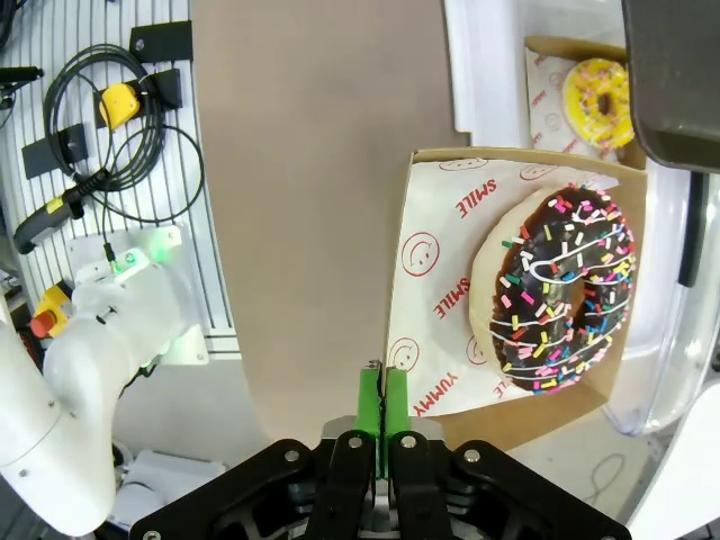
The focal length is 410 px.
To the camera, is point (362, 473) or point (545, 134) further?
point (545, 134)

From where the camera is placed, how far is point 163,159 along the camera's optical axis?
534 millimetres

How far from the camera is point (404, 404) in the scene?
0.12 m

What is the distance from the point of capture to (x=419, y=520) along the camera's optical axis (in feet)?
0.23

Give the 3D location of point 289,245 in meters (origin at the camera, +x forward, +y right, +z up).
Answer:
(0.430, -0.076, 0.036)

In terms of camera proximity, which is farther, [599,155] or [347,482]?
[599,155]

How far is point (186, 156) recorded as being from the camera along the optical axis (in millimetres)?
533

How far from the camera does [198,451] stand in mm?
1734

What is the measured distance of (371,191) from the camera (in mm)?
407

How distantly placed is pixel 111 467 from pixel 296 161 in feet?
1.29

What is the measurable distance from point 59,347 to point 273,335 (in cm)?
26.5

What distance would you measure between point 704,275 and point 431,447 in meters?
0.27

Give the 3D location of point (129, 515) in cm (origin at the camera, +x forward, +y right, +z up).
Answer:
(137.3, -101.9, -104.3)

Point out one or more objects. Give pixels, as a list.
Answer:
- sprinkled donut (568, 290)

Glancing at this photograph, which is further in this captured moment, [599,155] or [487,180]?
[599,155]

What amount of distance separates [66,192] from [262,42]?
0.41 metres

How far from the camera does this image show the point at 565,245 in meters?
0.14

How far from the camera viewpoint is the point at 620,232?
144mm
